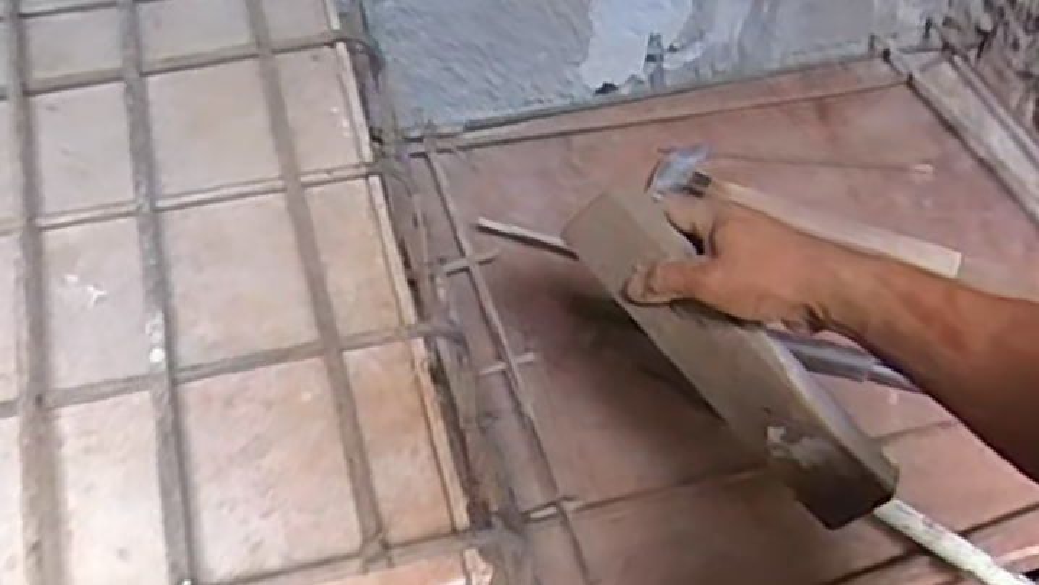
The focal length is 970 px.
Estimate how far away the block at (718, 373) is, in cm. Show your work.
Opposite edges: (588, 201), (873, 510)
Physical size ~ 28.4 cm
Size in pixels = sqrt((873 - 588)**2 + (510 - 201)**2) = 420 px
Distance from the camera = focal length * physical size / size in pixels = 970 * 28.4 / 420 = 65.6 cm
